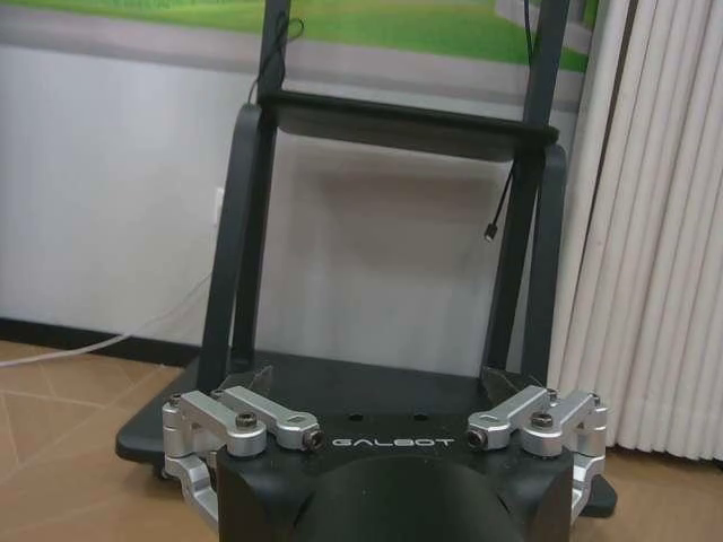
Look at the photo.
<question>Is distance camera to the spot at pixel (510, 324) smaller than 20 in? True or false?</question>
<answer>false</answer>
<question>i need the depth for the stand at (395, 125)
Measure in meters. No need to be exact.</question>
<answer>Approximately 0.73 m.</answer>
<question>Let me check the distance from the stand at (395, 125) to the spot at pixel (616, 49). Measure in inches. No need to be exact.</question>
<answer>roughly 18 in</answer>
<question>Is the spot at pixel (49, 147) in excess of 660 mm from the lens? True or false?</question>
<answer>true</answer>
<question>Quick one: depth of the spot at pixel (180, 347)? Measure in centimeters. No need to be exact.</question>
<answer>Approximately 104 cm.</answer>
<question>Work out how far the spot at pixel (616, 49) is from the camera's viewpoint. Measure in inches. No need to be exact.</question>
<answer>32 in, roughly.</answer>
